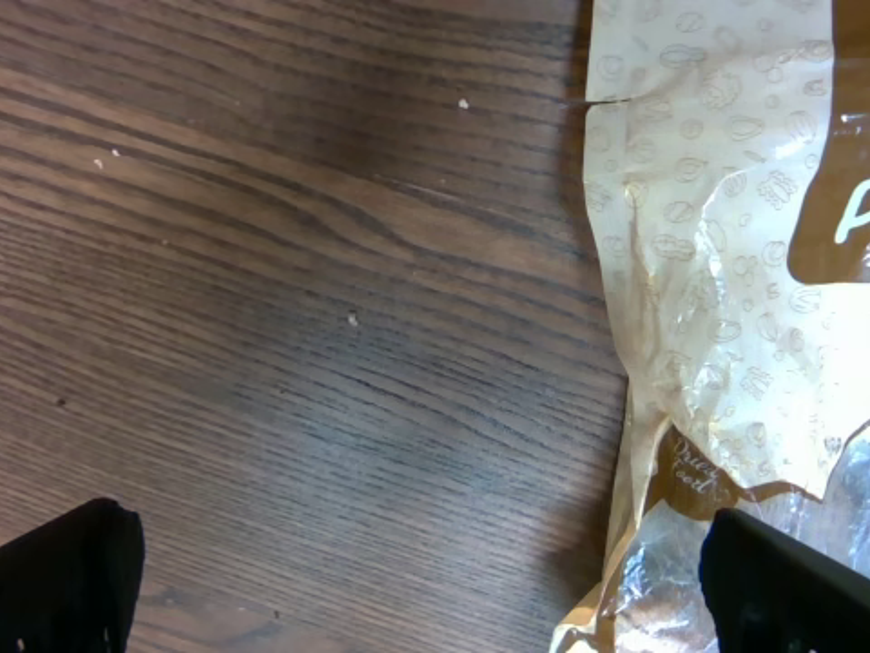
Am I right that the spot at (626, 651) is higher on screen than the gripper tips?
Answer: no
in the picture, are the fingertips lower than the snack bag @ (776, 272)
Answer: yes
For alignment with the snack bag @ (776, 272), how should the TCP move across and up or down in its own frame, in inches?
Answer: right: 2.9 inches; up: 1.2 inches
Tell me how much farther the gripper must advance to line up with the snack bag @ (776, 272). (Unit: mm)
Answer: 41 millimeters
